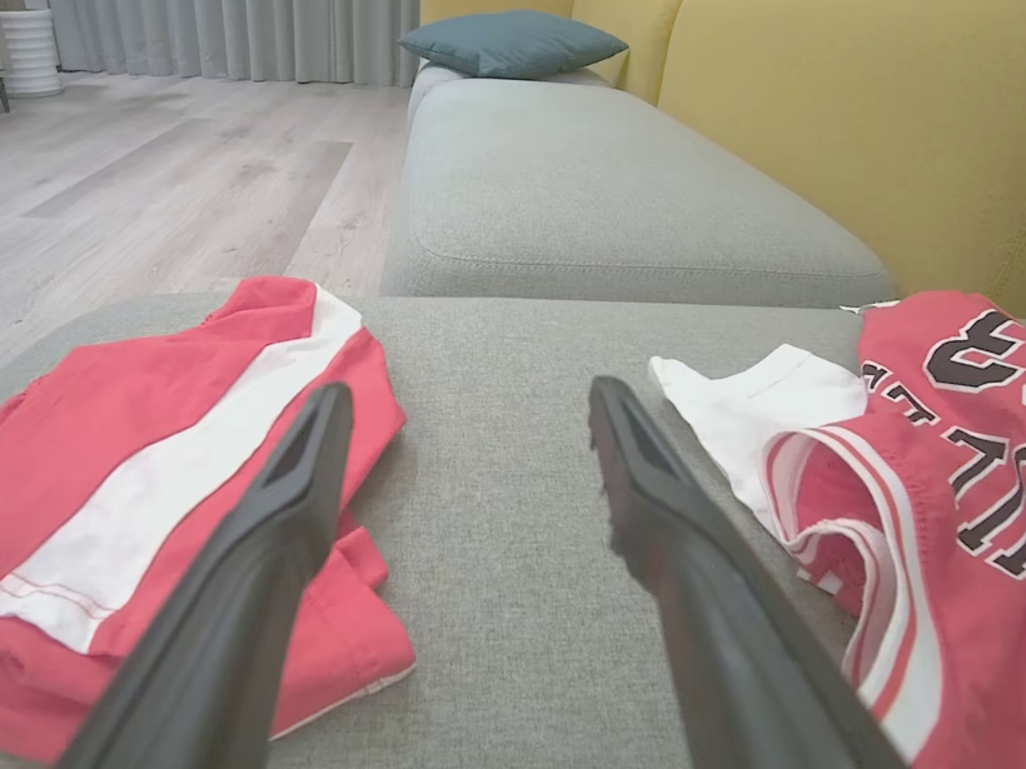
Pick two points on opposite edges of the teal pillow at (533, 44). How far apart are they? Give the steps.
Real span ≈ 63.5 cm
Edge pixels: (401, 44), (626, 44)
Span in pixels = 626 - 401 = 225 px
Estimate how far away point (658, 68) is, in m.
1.555
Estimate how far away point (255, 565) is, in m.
0.070
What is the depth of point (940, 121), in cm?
65.6
